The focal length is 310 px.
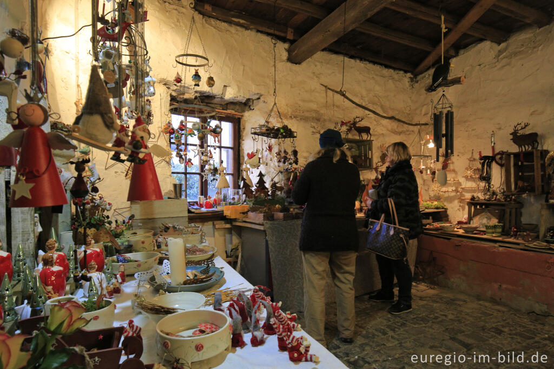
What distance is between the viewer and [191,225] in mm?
2885

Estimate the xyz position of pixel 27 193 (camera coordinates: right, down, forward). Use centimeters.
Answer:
(-49, 2, 61)

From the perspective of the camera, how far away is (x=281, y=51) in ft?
13.5

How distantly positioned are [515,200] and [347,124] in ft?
7.52

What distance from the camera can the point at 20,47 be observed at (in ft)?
2.12

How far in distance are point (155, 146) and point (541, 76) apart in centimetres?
471

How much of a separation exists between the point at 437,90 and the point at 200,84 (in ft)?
12.1

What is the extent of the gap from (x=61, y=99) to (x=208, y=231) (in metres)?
1.88

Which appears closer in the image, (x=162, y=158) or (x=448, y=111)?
(x=162, y=158)

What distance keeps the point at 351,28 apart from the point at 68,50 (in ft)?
9.07

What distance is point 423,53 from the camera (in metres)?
5.00

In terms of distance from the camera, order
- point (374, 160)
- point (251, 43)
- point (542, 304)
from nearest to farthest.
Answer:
point (542, 304), point (251, 43), point (374, 160)

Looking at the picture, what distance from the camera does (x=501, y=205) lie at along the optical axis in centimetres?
372

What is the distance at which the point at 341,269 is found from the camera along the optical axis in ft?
7.71

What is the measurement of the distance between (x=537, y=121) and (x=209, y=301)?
4.48 metres

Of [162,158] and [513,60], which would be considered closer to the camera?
[162,158]

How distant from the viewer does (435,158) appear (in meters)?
5.02

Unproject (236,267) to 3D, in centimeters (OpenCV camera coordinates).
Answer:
(-47, 97, 366)

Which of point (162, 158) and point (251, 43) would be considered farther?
point (251, 43)

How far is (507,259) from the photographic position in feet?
10.3

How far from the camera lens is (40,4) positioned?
212cm

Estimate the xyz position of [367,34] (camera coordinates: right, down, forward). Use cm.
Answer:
(125, -208, 434)

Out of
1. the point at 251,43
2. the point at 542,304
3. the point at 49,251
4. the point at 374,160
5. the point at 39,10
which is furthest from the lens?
the point at 374,160
